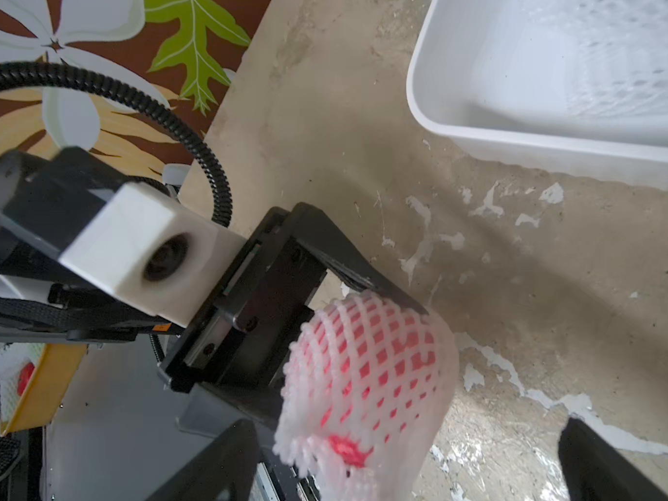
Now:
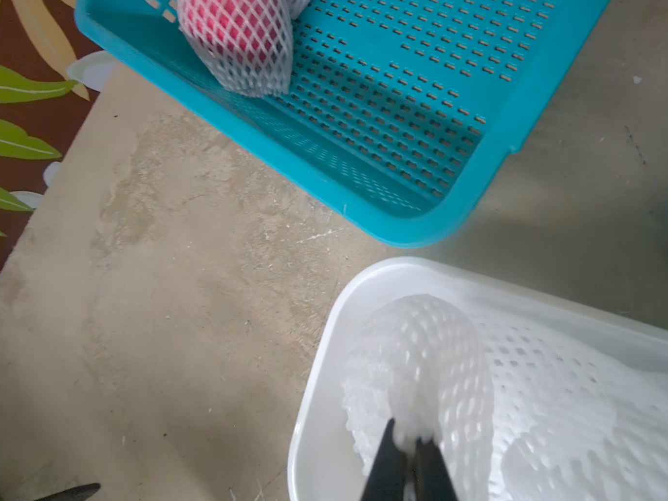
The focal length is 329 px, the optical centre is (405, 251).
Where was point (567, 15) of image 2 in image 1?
out of view
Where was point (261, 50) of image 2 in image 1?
out of view
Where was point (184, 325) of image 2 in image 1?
[328, 102]
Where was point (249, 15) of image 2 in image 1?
out of view
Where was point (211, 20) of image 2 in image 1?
out of view
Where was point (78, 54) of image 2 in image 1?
out of view
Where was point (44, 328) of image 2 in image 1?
[237, 141]
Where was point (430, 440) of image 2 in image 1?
on the gripper
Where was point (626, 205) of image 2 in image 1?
out of view
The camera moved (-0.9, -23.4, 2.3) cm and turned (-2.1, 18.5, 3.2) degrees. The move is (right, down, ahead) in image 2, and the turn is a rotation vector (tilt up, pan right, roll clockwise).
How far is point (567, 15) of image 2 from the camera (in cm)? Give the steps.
Same point in image 1: out of view, so can't triangulate
Depth by eye ≈ 14.3 cm
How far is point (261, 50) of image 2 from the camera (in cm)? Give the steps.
Same point in image 1: out of view, so can't triangulate
Depth by eye ≈ 27.8 cm
